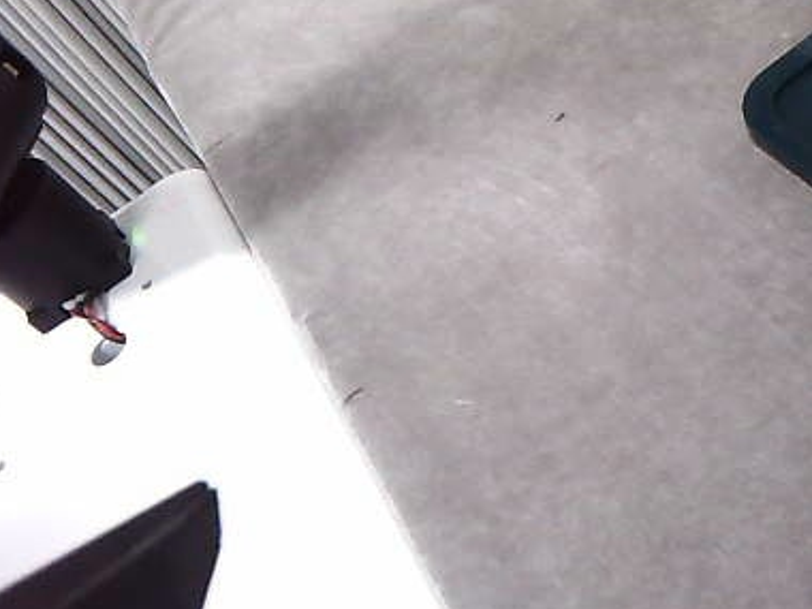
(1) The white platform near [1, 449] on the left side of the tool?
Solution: yes
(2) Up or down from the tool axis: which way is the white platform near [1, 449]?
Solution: To aim directly at the white platform near [1, 449], the end effector must shift, in its own frame, down.
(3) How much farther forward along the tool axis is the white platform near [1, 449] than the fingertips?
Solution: The approach-axis offset between the TCP and the white platform near [1, 449] is 29.1 cm.
